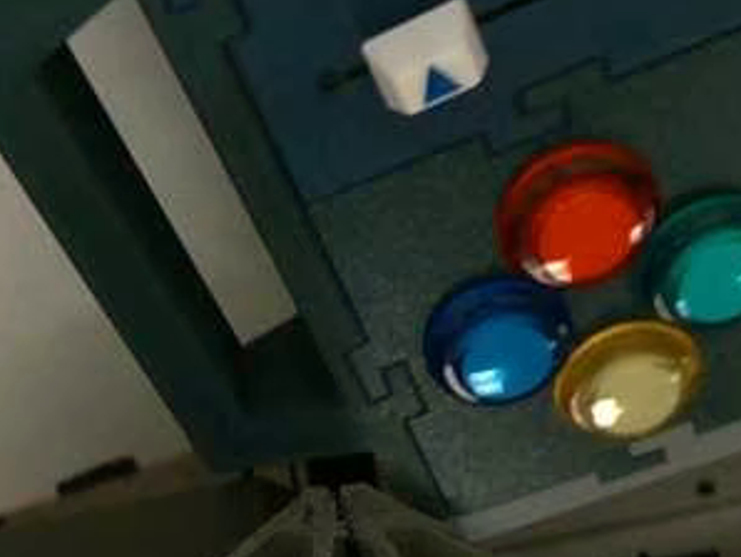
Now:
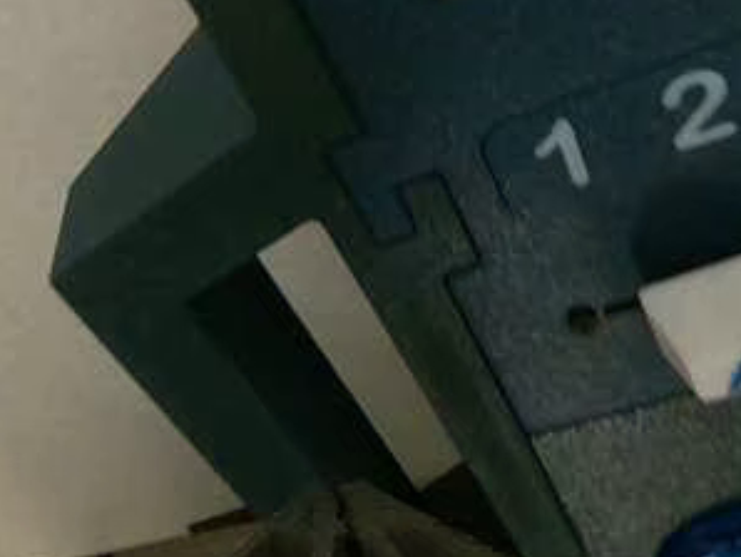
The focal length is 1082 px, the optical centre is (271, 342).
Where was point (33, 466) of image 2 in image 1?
out of view
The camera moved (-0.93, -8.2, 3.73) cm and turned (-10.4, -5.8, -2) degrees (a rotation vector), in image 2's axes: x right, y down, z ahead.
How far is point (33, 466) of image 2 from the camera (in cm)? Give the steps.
Match in image 1: out of view, so can't triangulate
Depth ~ 32.8 cm
